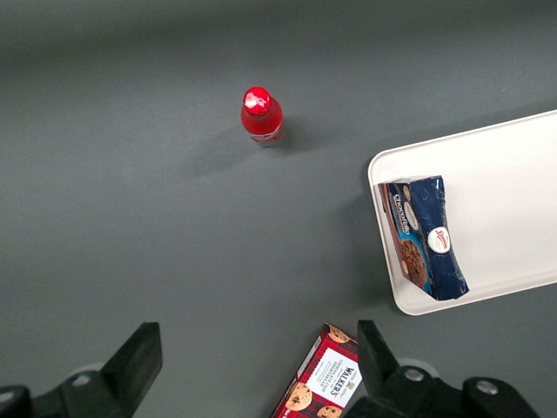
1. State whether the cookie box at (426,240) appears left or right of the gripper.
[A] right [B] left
[A] right
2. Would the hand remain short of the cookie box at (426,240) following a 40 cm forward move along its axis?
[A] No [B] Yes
[A] No
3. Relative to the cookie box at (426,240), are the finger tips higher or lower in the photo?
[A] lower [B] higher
[A] lower
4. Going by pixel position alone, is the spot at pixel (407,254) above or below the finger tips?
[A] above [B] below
[A] above
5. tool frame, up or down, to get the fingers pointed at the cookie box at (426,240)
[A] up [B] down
[B] down
